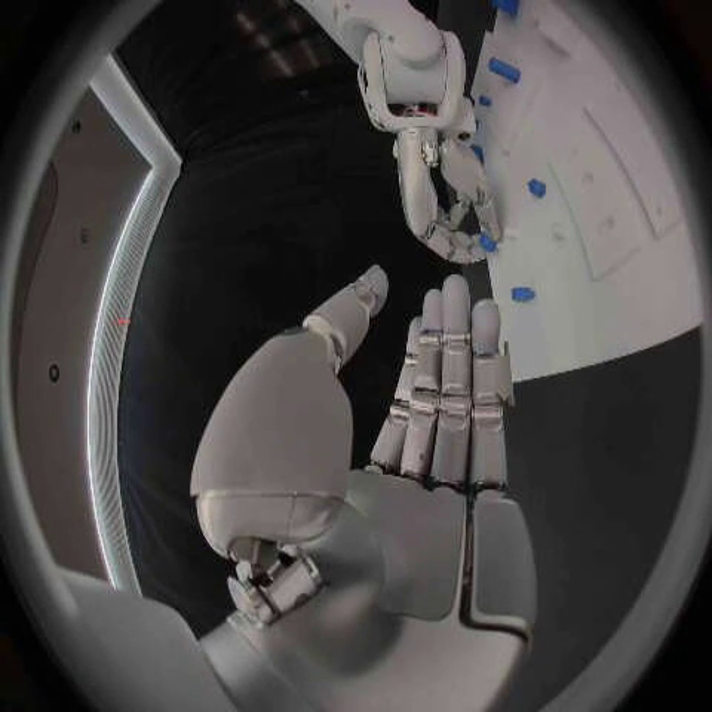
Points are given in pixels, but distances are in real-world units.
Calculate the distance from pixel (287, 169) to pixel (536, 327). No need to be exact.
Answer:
Roughly 1070 mm
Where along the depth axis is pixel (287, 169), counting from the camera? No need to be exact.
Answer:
Roughly 783 mm
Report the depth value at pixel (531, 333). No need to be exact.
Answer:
Roughly 193 mm
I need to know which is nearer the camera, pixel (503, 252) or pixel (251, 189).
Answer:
Pixel (503, 252)
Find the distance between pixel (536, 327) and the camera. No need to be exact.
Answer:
Roughly 184 mm
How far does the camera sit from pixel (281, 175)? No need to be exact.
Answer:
Roughly 778 mm
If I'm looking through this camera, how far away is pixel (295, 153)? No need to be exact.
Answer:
Roughly 801 mm
